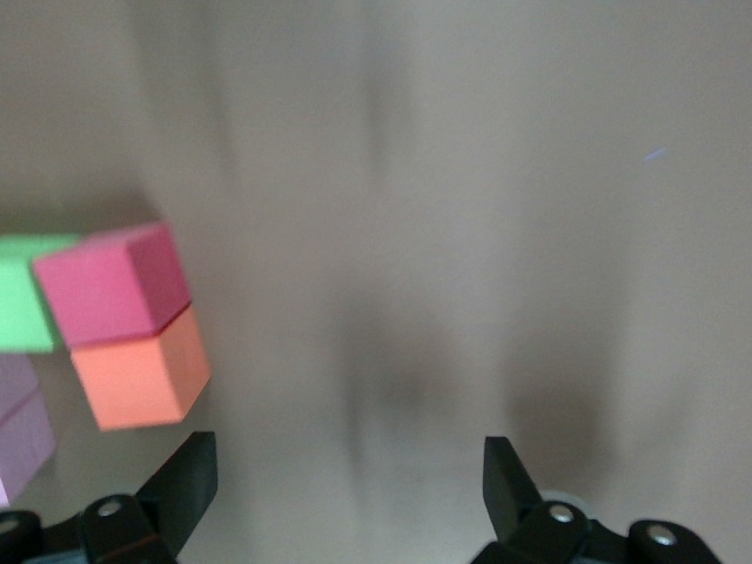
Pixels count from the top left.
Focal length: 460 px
Input: If the orange block at pixel (142, 382) tows the green block at pixel (27, 322) behind it, which way is the pair heading in the image, left or right?
Output: right
Input: If a conveyor moved the pink block at pixel (115, 287) sideways until it reached the gripper, would it carry the pink block at pixel (115, 287) right or left in the camera image?
Output: right
Input: Were the green block at pixel (27, 322) and the orange block at pixel (142, 382) swapped, would the camera then see the green block at pixel (27, 322) to the left or right of the orange block at pixel (142, 382)?
Output: right
